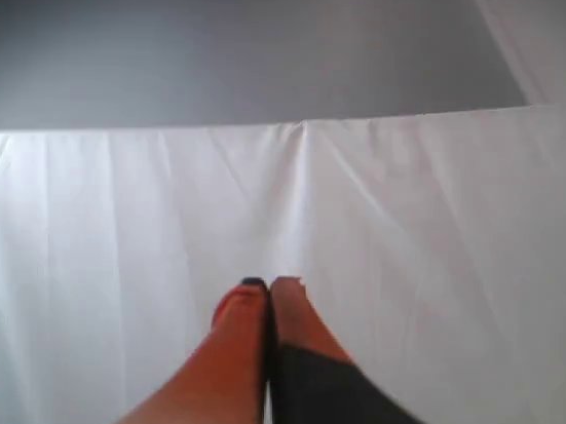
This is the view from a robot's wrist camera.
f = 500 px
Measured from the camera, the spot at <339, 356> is 8.3 centimeters away.
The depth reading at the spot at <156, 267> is 68.7 centimeters.
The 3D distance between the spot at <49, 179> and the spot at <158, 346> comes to 28.4 centimeters.
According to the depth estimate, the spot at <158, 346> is 65.3 centimeters from the camera.
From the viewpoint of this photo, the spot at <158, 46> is 82.3 centimeters away.
